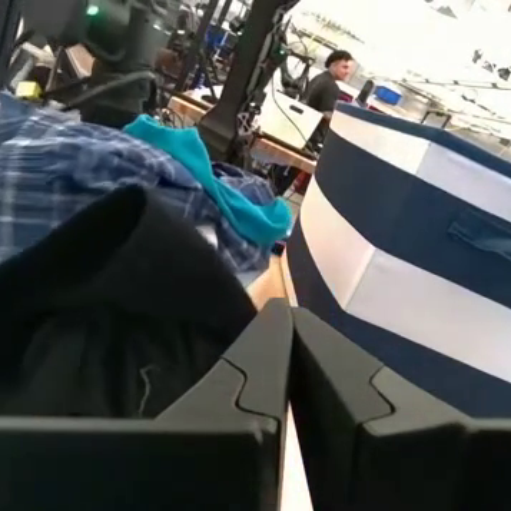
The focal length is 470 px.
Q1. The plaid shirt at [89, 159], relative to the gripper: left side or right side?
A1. left

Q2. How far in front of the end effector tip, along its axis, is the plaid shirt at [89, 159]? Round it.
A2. 8 inches

